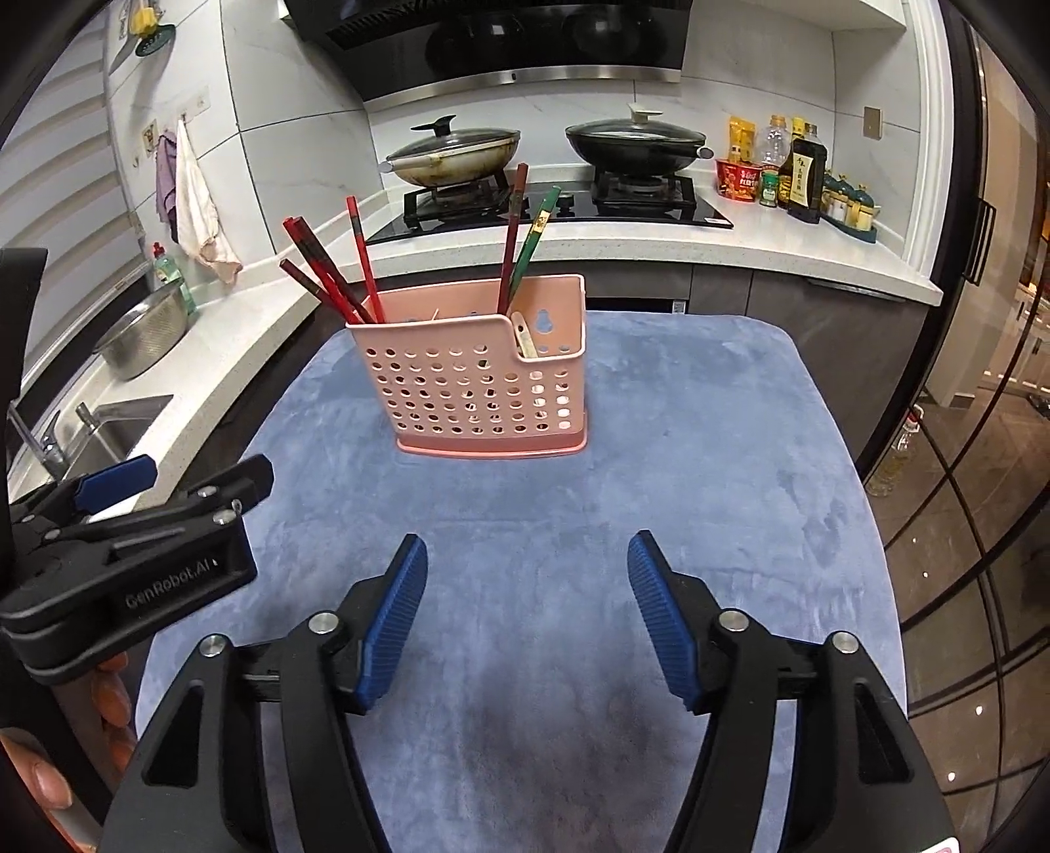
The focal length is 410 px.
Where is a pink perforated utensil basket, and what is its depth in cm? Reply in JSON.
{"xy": [457, 389], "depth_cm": 31.7}
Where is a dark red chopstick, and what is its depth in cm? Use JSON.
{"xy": [523, 167], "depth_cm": 23.4}
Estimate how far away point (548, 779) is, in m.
0.186
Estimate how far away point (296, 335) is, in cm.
59.8
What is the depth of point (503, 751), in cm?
20.2
